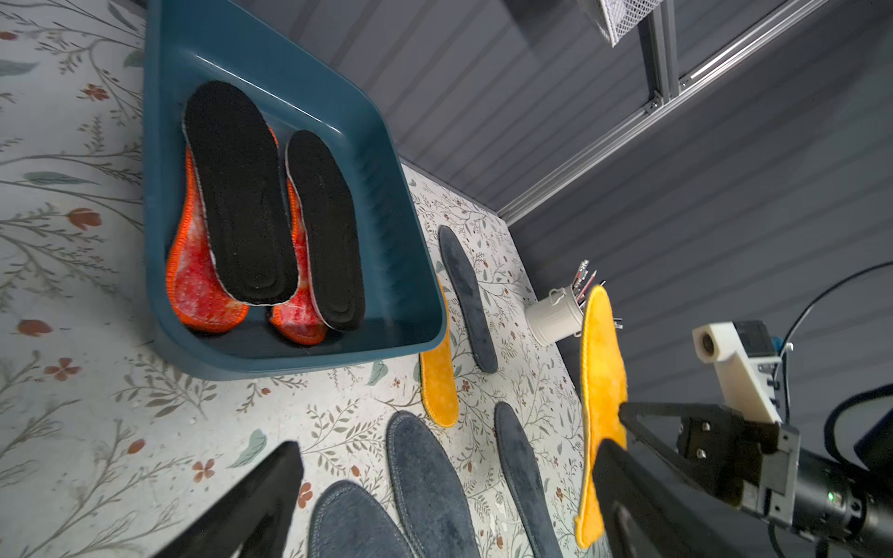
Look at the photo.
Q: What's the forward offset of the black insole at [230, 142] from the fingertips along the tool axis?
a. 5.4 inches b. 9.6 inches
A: b. 9.6 inches
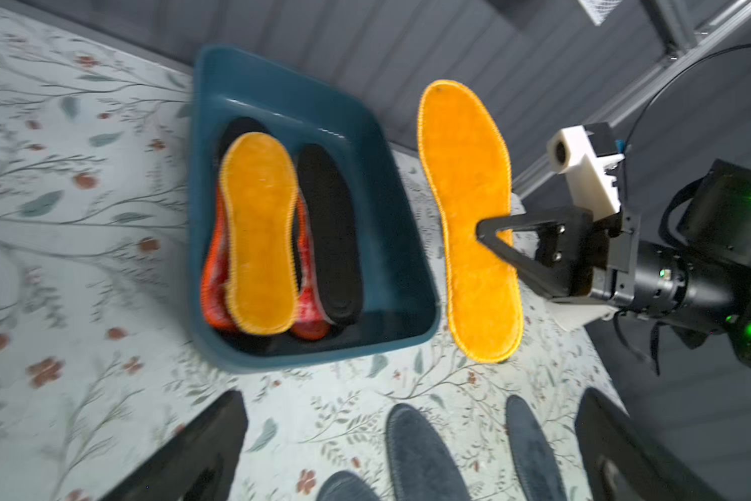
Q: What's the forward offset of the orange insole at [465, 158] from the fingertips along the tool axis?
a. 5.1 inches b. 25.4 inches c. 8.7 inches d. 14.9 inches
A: c. 8.7 inches
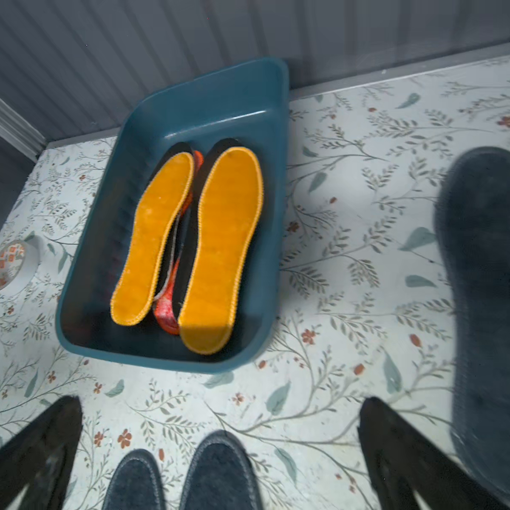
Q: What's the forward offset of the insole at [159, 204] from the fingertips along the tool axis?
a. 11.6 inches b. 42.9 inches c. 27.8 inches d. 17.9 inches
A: a. 11.6 inches
